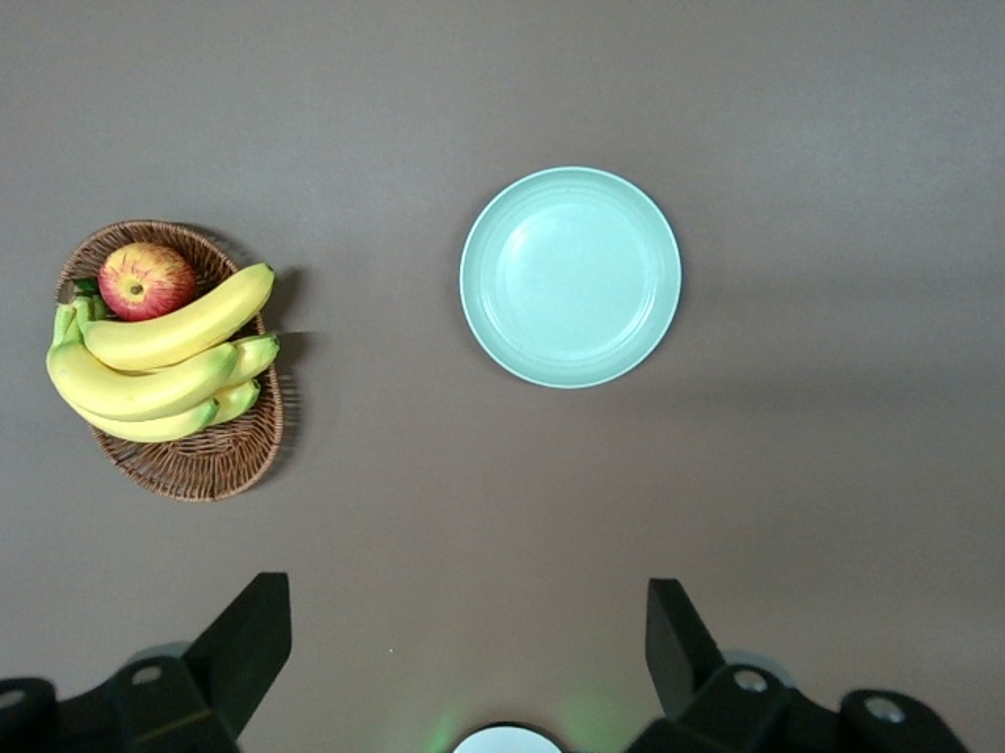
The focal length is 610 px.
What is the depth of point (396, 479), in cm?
63.3
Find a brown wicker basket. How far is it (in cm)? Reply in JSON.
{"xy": [222, 461], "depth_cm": 62.6}
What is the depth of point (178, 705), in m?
0.09
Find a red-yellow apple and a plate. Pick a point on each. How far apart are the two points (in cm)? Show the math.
Red-yellow apple: at (145, 278), depth ≈ 52.3 cm
Plate: at (570, 259), depth ≈ 56.5 cm
Offset across the image ≈ 37.3 cm
Depth offset = 56.5 − 52.3 = 4.2 cm
Distance = √(offset across the image² + depth offset²) = √(37.3² + 4.2²) = 37.5 cm
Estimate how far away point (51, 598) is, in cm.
69.5
